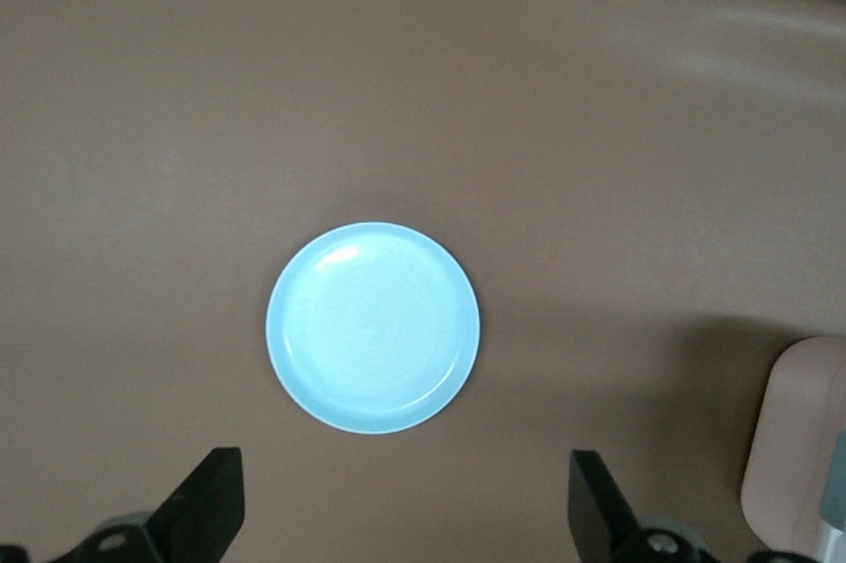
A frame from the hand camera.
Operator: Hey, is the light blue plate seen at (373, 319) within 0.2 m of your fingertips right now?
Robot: no
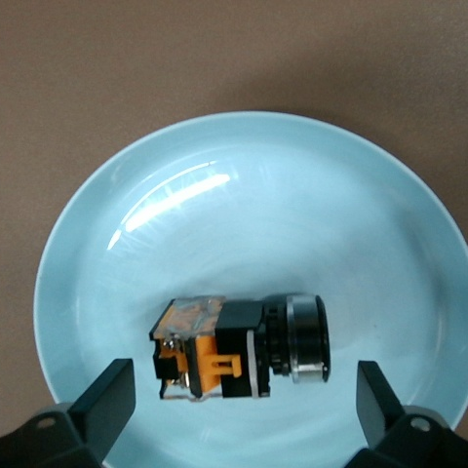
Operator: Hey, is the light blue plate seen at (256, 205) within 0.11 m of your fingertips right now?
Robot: yes
